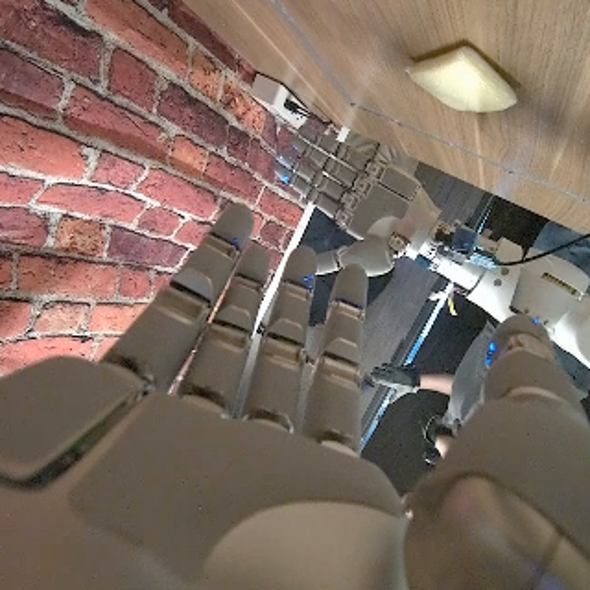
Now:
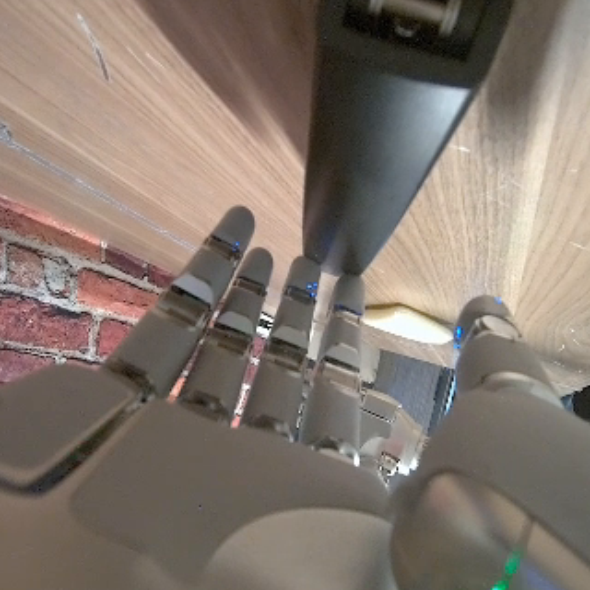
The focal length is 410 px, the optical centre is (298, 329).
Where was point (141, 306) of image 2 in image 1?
[159, 45]
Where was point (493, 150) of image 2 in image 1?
out of view
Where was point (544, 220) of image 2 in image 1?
out of view
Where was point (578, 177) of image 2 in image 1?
out of view
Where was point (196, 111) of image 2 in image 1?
out of view
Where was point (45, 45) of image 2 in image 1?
out of view
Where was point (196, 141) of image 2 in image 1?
out of view
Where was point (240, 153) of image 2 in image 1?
out of view
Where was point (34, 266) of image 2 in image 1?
out of view
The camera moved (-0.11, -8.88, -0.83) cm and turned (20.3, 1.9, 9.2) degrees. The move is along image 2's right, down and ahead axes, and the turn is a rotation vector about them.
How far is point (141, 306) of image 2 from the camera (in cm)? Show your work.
Same point in image 1: (159, 45)
Lens distortion: small, but non-square pixels can throw off triangulation
Depth ≈ 76.0 cm
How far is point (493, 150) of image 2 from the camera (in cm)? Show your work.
Same point in image 1: out of view, so can't triangulate
Depth ≈ 14.8 cm
